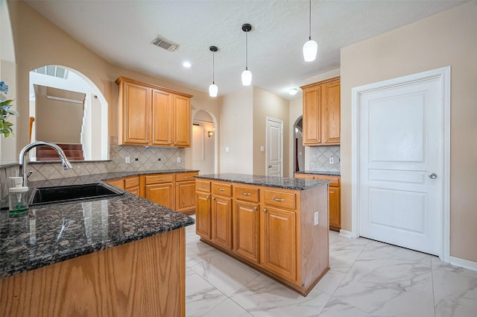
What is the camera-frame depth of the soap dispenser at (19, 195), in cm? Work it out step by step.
Opposite edges: (18, 176), (18, 213)
Actual span across the view ≈ 17.4 cm
Span in the image = 213 - 176 = 37 px
Focal length ≈ 200 px
Depth = focal length × actual span / span in the image = 200 × 17.4 / 37 = 94.1 cm
